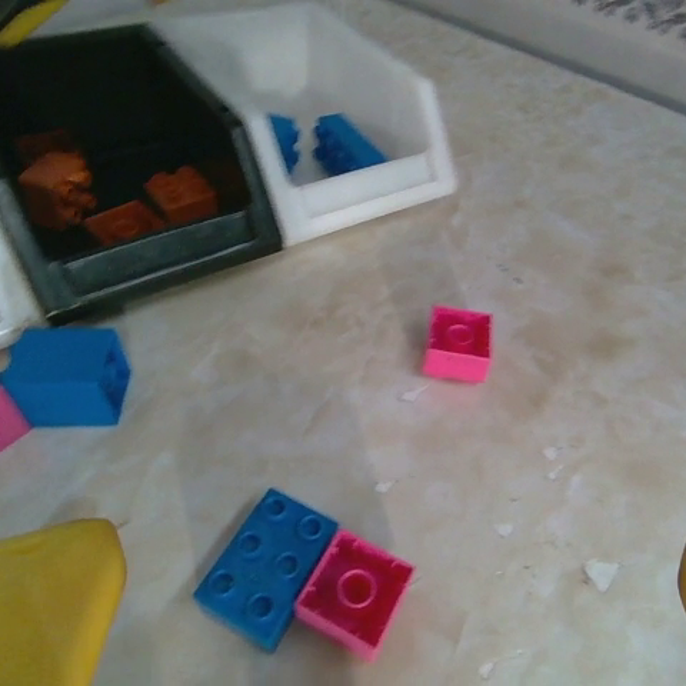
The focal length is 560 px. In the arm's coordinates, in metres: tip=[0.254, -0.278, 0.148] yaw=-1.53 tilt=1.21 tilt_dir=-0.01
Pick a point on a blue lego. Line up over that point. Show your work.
Blue lego: at (265, 568)
Where the gripper would land: below the picture
Offset right in the picture ≈ -0.034 m
Offset up in the picture ≈ 0.040 m
Picture right, in the arm's axes = (cos(yaw), sin(yaw)) = (cos(-1.53), sin(-1.53)) = (0.041, -0.999)
Picture up, in the arm's axes = (-sin(yaw), cos(yaw)) = (0.999, 0.041)
Move = offset right * picture right + offset up * picture up = -0.034 * (0.041, -0.999) + 0.040 * (0.999, 0.041) = (0.039, 0.036) m
Target = tip + move = (0.254, -0.278) + (0.039, 0.036) = (0.293, -0.242) m
Distance to move = sqrt(0.039^2 + 0.036^2) = 0.053 m
Lined up to begin with (within 0.02 m)? 0.053 >= 0.02, so no
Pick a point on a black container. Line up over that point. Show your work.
Black container: at (165, 273)
Where the gripper would land: below the picture
Offset right in the picture ≈ -0.104 m
Offset up in the picture ≈ 0.175 m
Picture right, in the arm's axes = (cos(yaw), sin(yaw)) = (cos(-1.53), sin(-1.53)) = (0.041, -0.999)
Picture up, in the arm's axes = (-sin(yaw), cos(yaw)) = (0.999, 0.041)
Move = offset right * picture right + offset up * picture up = -0.104 * (0.041, -0.999) + 0.175 * (0.999, 0.041) = (0.171, 0.111) m
Target = tip + move = (0.254, -0.278) + (0.171, 0.111) = (0.425, -0.167) m
Distance to move = sqrt(0.171^2 + 0.111^2) = 0.204 m
Lined up to begin with (within 0.02 m)? 0.204 >= 0.02, so no
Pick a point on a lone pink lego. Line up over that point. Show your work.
Lone pink lego: at (459, 345)
Where the gripper would land: below the picture
Offset right in the picture ≈ 0.043 m
Offset up in the picture ≈ 0.153 m
Picture right, in the arm's axes = (cos(yaw), sin(yaw)) = (cos(-1.53), sin(-1.53)) = (0.041, -0.999)
Picture up, in the arm's axes = (-sin(yaw), cos(yaw)) = (0.999, 0.041)
Move = offset right * picture right + offset up * picture up = 0.043 * (0.041, -0.999) + 0.153 * (0.999, 0.041) = (0.155, -0.037) m
Target = tip + move = (0.254, -0.278) + (0.155, -0.037) = (0.409, -0.315) m
Distance to move = sqrt(0.155^2 + (-0.037)^2) = 0.159 m
Lined up to begin with (within 0.02 m)? 0.159 >= 0.02, so no
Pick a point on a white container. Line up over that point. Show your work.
White container: at (365, 193)
Where the gripper would land: below the picture
Offset right in the picture ≈ -0.009 m
Offset up in the picture ≈ 0.250 m
Picture right, in the arm's axes = (cos(yaw), sin(yaw)) = (cos(-1.53), sin(-1.53)) = (0.041, -0.999)
Picture up, in the arm's axes = (-sin(yaw), cos(yaw)) = (0.999, 0.041)
Move = offset right * picture right + offset up * picture up = -0.009 * (0.041, -0.999) + 0.250 * (0.999, 0.041) = (0.249, 0.019) m
Target = tip + move = (0.254, -0.278) + (0.249, 0.019) = (0.503, -0.259) m
Distance to move = sqrt(0.249^2 + 0.019^2) = 0.250 m
Lined up to begin with (within 0.02 m)? 0.250 >= 0.02, so no
